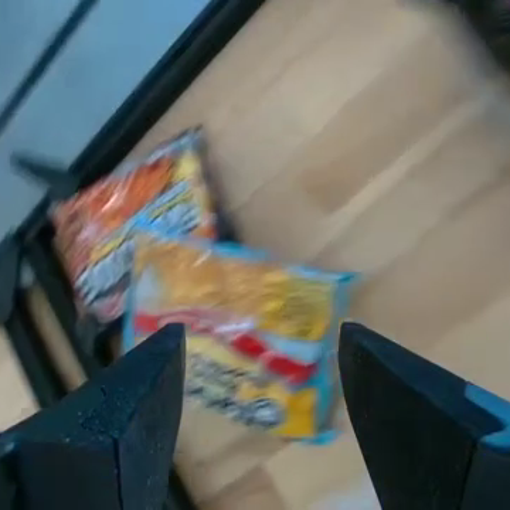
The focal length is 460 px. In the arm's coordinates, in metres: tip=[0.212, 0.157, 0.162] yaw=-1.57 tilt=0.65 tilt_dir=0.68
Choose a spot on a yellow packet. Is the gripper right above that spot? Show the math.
Yellow packet: pixel (235, 333)
Where the gripper would land: (367, 330)
Gap right in the picture ~ -0.063 m
Gap up in the picture ~ -0.001 m
Picture right, in the arm's axes = (cos(yaw), sin(yaw)) = (cos(-1.57), sin(-1.57)) = (0.001, -1.000)
Picture up, in the arm's axes = (-sin(yaw), cos(yaw)) = (1.000, 0.001)
Move = gap right * picture right + gap up * picture up = -0.063 * (0.001, -1.000) + (-0.001) * (1.000, 0.001) = (-0.001, 0.063) m
New position = tip + move = (0.212, 0.157) + (-0.001, 0.063) = (0.211, 0.220) m
Distance to move = sqrt((-0.001)**2 + 0.063**2) = 0.063 m
Lined up (within 0.02 m)? 0.063 >= 0.02, so no
